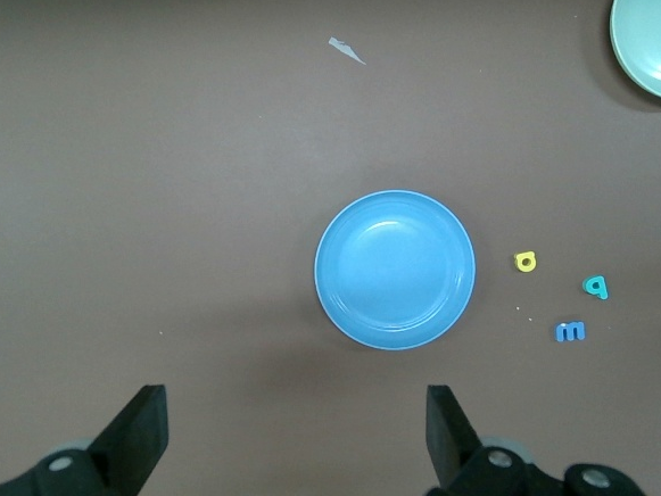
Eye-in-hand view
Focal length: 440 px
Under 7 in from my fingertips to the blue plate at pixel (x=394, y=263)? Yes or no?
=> no
